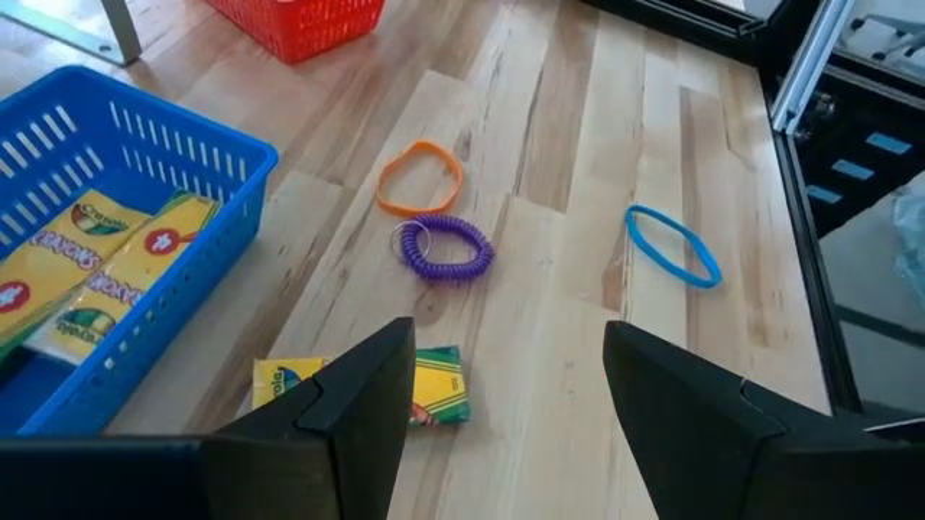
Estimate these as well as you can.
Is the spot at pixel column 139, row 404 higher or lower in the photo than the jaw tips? The spot at pixel column 139, row 404 is lower in the photo.
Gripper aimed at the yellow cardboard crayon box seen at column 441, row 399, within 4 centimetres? nope
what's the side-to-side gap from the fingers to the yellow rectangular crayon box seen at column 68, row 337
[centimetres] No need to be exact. Probably 17 centimetres to the left.
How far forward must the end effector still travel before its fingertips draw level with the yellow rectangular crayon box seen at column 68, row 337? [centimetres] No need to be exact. About 7 centimetres along the axis.
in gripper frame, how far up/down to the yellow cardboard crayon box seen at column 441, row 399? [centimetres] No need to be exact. Go 8 centimetres down.
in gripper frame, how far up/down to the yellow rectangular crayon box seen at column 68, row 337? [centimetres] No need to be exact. The gripper should go 4 centimetres down.
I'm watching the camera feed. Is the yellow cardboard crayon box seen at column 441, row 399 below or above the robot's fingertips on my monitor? The yellow cardboard crayon box seen at column 441, row 399 appears below the robot's fingertips in the picture.
